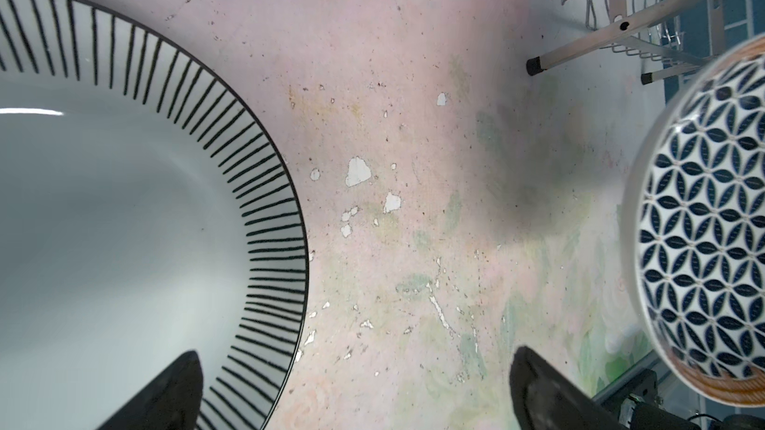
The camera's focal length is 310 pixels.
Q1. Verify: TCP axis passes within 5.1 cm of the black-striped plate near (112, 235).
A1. Nope

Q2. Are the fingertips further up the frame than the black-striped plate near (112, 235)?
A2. Nope

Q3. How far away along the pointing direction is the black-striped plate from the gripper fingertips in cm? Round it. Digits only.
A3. 5

